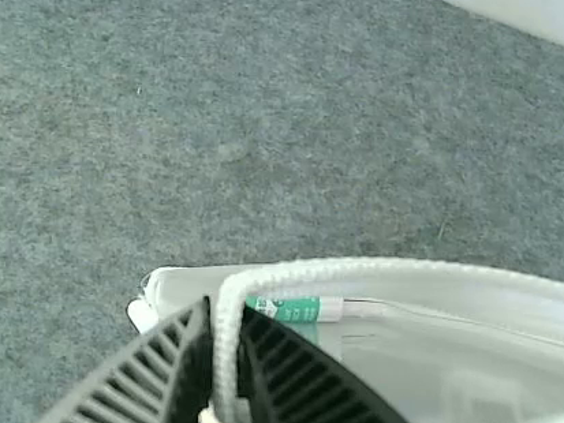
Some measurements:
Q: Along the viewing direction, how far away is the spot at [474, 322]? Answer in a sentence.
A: I'd estimate 7.1 inches.
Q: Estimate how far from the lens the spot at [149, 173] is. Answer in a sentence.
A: It's roughly 14.0 inches from the lens.
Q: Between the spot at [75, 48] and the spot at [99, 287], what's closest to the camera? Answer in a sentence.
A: It looks like the spot at [99, 287] is nearer.
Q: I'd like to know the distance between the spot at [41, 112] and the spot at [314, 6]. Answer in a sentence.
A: The distance is about 7.8 inches.
